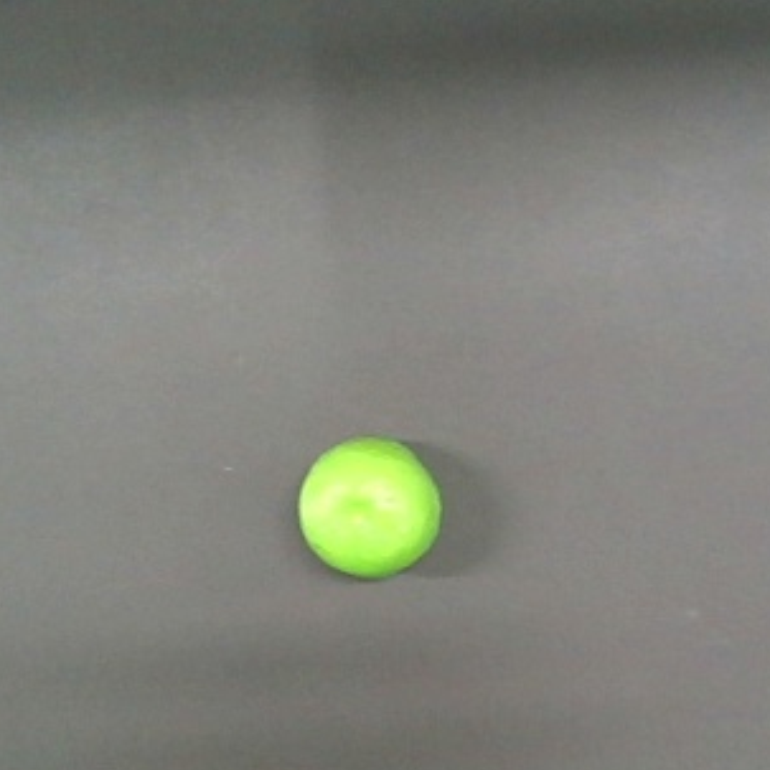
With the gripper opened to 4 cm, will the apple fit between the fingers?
No.
